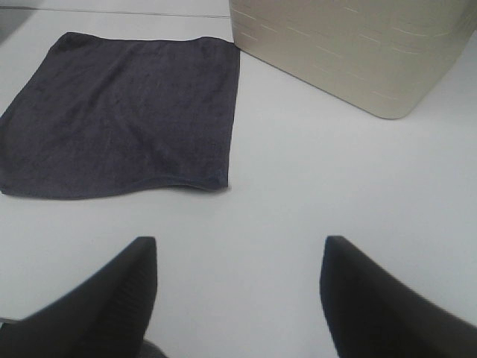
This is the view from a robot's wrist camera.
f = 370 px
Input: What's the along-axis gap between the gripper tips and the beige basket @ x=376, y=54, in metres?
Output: 0.365 m along the approach axis.
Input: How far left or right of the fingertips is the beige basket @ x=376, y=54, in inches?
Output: 6.8 in to the right to line up with the beige basket @ x=376, y=54.
